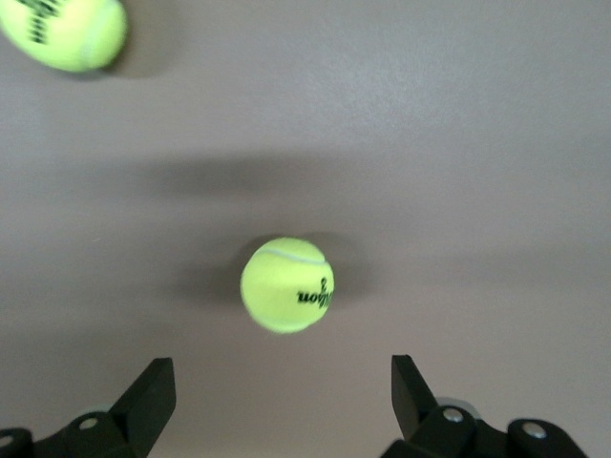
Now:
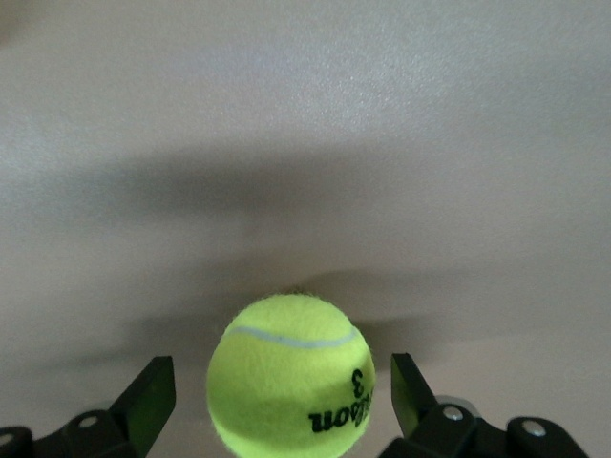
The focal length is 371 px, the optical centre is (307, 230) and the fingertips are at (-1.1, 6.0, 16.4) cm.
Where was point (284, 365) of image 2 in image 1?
[287, 268]
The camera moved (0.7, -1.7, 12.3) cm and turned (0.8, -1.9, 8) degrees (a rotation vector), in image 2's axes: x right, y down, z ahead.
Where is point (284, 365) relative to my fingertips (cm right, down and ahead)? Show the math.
Same point in image 1: (287, 268)
Lens distortion: small
Without the rotation = (287, 268) rotated by (-0.8, 1.9, -8) degrees = (305, 275)
Disparity in y = 275 - 365 = -90 px
Pixels from centre = 275 - 230 = 45 px
Depth = (focal length * move down - pixels from centre * move ahead) / disparity = (371 * (-1.7) - 45 * 12.3) / (-90) = (-630.7 - 553.5) / (-90) = -1184.2 / (-90) = 13.2 cm
Right of the camera = (x - centre x) * depth / focal length = (284 - 307) * 13.2 / 371 = -0.8 cm
Down from the camera = (y - centre y) * depth / focal length = (365 - 230) * 13.2 / 371 = 4.8 cm
Offset = (right, down, depth) - fingertips = (-0.8, 4.8, 13.2) - (-1.1, 6.0, 16.4) = (0.3, -1.2, -3.2) cm
If I closed now, would that point be between the fingertips? maybe
